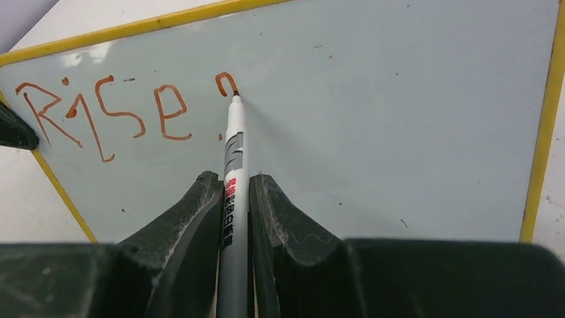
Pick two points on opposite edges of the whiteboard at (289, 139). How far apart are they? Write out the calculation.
True size ≈ 30.0 cm
Edges: (59, 192), (561, 78)
Size in pixels = √((561 − 59)² + (192 − 78)²) = 515 px
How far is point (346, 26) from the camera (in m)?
0.167
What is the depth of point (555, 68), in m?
0.157
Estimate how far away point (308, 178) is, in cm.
21.8
